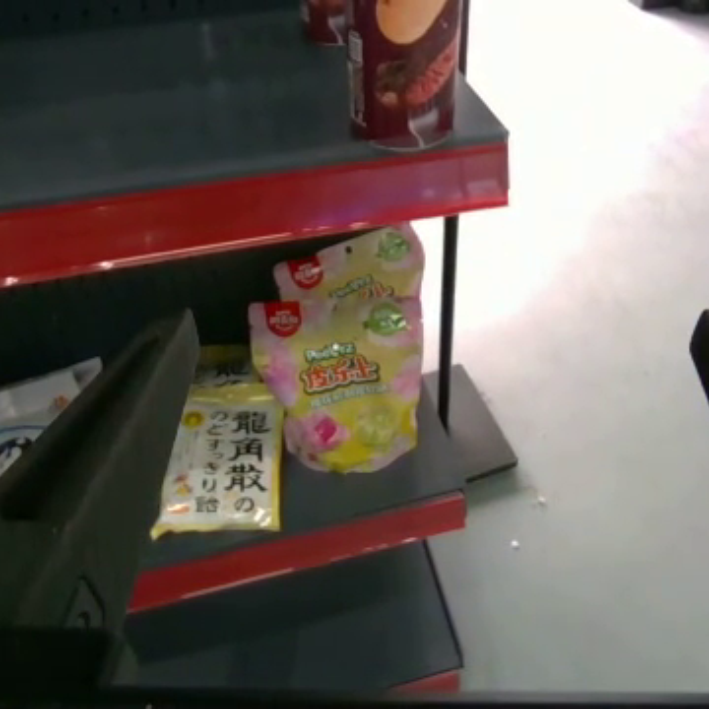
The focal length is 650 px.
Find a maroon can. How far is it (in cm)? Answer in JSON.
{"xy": [408, 52], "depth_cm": 34.9}
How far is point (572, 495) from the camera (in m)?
1.384
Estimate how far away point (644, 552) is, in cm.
130.5
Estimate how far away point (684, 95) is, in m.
2.532
